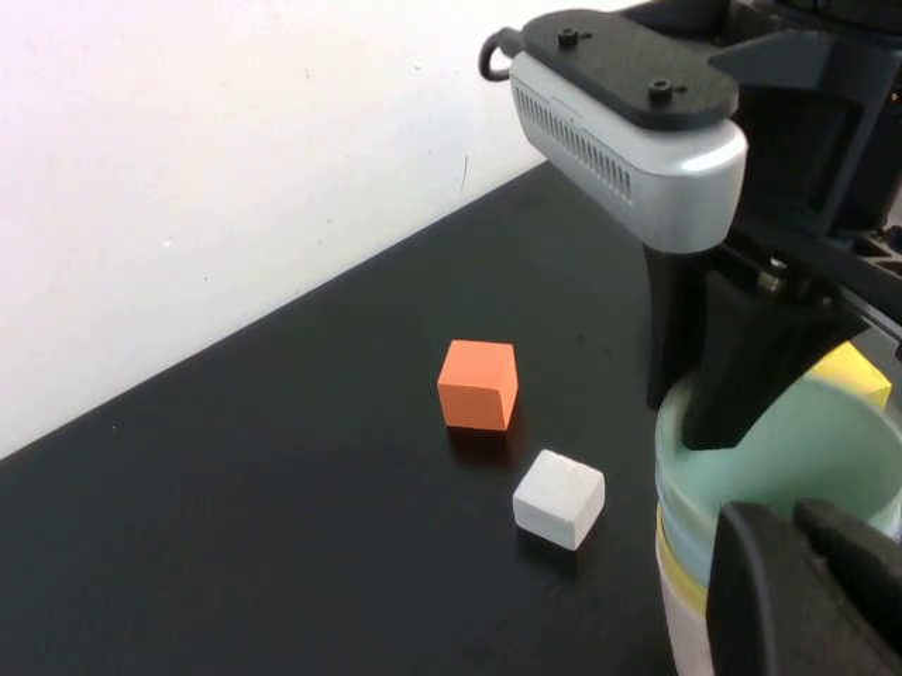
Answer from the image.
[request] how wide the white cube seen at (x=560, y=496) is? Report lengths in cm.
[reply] About 4.3cm.
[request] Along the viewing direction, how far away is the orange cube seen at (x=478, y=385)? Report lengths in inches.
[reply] That's 18.4in.
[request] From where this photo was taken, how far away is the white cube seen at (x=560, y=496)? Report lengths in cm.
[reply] It's roughly 41.8cm from the lens.
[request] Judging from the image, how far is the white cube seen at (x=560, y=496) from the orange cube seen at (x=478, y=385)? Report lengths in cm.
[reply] approx 8.1cm
